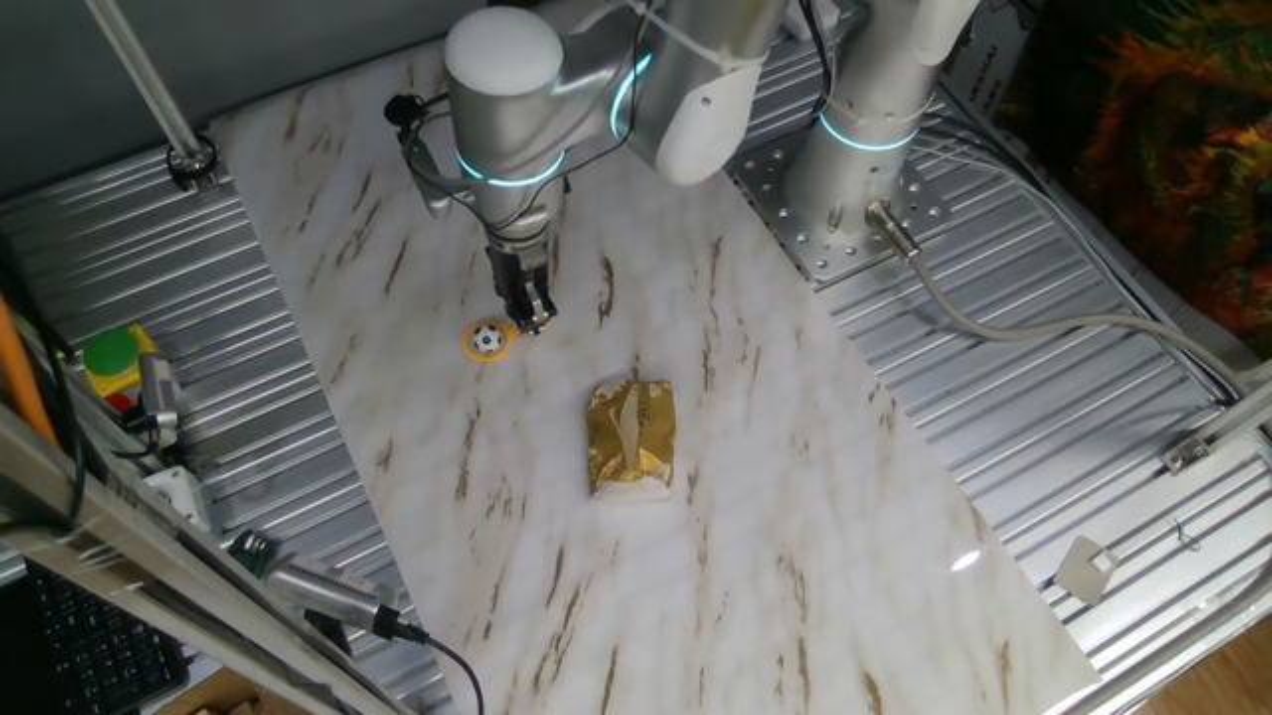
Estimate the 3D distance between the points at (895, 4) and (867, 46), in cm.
7.2
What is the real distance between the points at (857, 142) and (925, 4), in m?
0.21
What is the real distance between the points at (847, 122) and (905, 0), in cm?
18.5
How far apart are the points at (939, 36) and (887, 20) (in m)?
0.05
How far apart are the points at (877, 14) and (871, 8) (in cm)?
0.9
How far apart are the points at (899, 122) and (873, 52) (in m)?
0.10
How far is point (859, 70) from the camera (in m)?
1.00
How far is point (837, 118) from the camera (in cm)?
107.1
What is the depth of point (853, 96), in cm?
103.1
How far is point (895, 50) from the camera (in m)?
0.96
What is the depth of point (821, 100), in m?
1.09
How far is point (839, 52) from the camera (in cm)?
102.6
